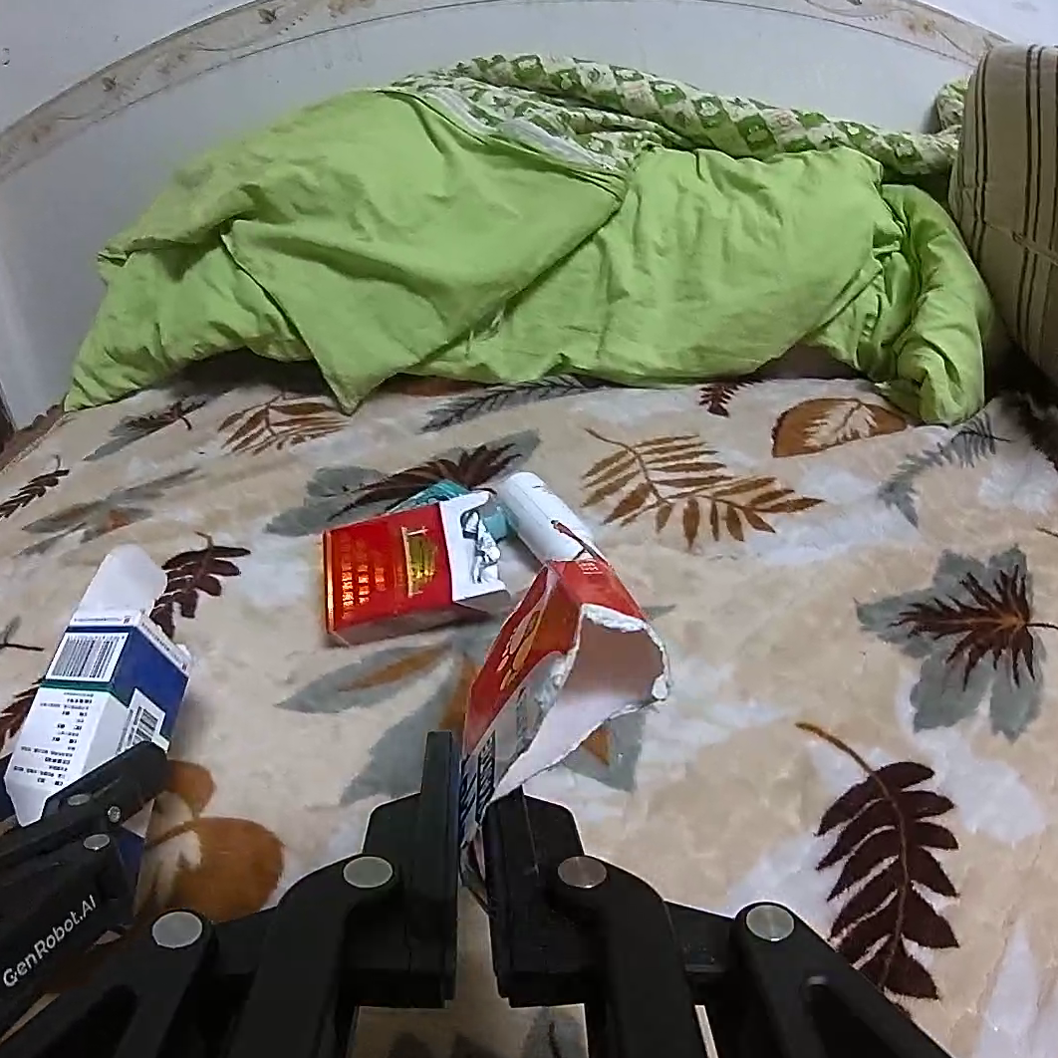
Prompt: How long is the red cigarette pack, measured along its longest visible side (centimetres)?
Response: 8.5

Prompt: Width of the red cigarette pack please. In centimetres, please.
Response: 5.8

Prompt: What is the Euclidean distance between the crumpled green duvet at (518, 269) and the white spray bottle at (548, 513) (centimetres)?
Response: 31.2

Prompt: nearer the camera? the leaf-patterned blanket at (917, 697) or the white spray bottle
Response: leaf-patterned blanket

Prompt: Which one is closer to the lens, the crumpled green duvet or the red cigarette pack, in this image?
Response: red cigarette pack

